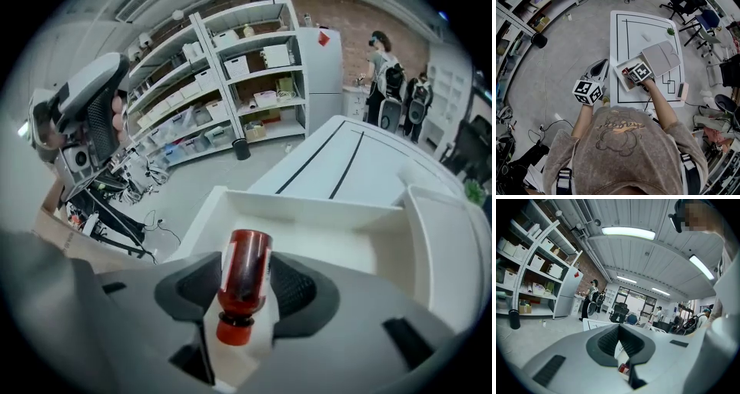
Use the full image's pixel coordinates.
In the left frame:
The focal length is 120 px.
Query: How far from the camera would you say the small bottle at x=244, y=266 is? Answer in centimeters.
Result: The depth is 9.5 cm.
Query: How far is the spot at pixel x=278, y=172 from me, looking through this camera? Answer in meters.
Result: Approximately 0.227 m.
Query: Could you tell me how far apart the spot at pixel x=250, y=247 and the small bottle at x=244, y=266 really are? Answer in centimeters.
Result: They're about 1.8 cm apart.
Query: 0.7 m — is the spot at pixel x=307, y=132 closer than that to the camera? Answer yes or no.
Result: No
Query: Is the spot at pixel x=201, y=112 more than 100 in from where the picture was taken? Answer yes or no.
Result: No
